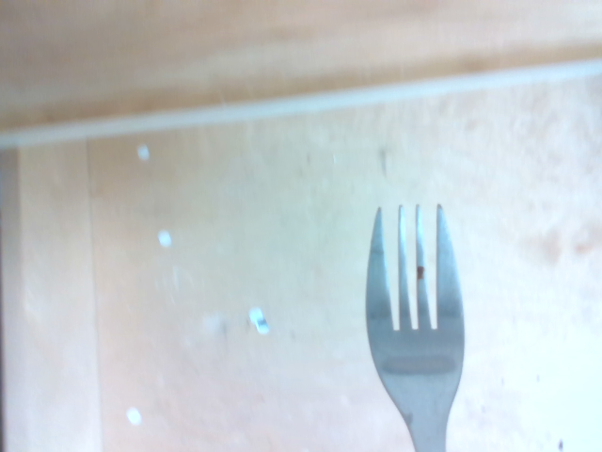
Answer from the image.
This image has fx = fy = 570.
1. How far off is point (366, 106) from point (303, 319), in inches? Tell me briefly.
Going straight from point (303, 319) to point (366, 106) covers 6.1 inches.
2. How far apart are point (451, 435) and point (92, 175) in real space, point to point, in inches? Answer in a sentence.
In the real scene, point (451, 435) and point (92, 175) are separated by 11.9 inches, point to point.
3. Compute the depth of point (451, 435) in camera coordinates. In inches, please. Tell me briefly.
Judging by eye, point (451, 435) is 14.8 inches from the camera.
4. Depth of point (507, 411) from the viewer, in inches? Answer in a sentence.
From the viewpoint of this photo, point (507, 411) is 14.7 inches away.
